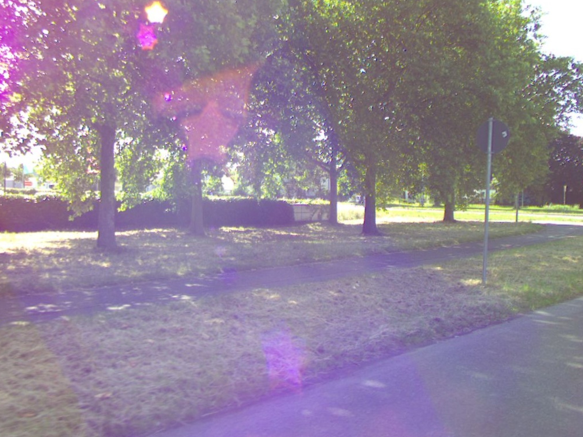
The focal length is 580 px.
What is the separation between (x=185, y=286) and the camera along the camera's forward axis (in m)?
10.3

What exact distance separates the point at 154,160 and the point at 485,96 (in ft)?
50.4

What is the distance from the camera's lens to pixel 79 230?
2707 centimetres

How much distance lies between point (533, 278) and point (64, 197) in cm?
1892

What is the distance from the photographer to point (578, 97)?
3792 cm

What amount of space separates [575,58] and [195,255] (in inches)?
1227

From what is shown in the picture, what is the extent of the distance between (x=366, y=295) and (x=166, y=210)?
2226 centimetres

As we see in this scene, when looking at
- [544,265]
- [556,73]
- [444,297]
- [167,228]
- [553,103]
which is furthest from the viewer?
[556,73]

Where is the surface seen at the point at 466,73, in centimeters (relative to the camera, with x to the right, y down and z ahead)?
(692, -564, 2451)

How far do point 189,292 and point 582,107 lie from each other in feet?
113

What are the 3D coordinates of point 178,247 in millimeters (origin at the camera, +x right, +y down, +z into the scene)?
(-3669, 918, 18378)

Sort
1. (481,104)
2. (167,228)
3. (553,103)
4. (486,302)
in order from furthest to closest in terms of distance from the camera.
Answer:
(553,103), (167,228), (481,104), (486,302)

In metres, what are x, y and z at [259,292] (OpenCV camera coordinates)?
(-0.53, 1.12, 9.20)

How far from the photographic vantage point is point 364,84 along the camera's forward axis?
86.7 feet

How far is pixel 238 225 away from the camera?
33.1 metres

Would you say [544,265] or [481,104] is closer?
[544,265]

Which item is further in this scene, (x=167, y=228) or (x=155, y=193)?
(x=155, y=193)

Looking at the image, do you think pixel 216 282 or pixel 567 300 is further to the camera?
pixel 216 282

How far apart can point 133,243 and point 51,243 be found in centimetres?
290

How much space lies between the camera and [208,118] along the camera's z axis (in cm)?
1454

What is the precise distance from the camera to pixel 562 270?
1285 cm

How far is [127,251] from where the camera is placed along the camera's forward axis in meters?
16.3

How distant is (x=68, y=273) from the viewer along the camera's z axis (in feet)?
36.6
